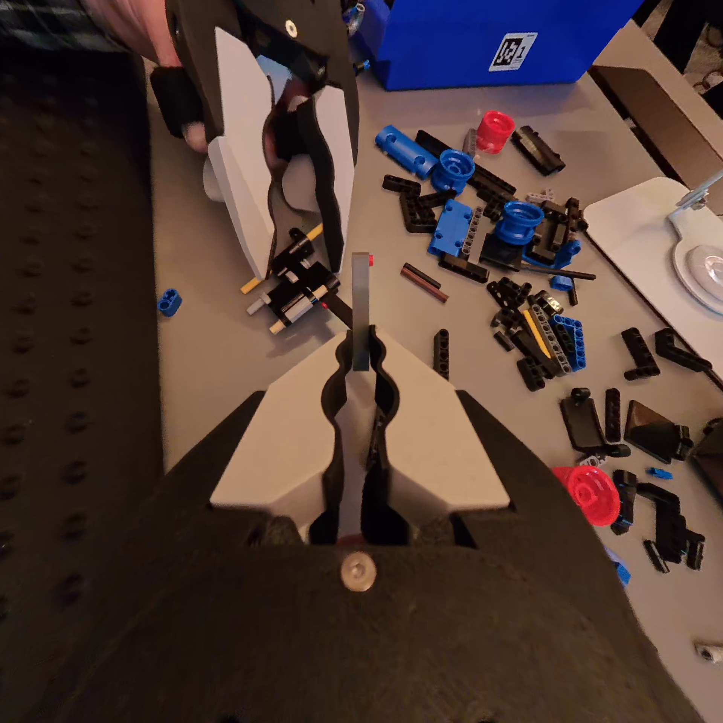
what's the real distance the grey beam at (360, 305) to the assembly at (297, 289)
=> 0.057 m
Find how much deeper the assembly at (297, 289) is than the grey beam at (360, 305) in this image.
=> 0.040 m
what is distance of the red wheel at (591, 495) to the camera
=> 0.174 m
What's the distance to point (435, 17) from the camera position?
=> 0.252 m
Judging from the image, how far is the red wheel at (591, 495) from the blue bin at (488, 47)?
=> 0.397 m
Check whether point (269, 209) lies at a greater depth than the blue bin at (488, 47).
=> nope
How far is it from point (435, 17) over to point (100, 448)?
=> 0.388 m
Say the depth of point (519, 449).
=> 0.076 m
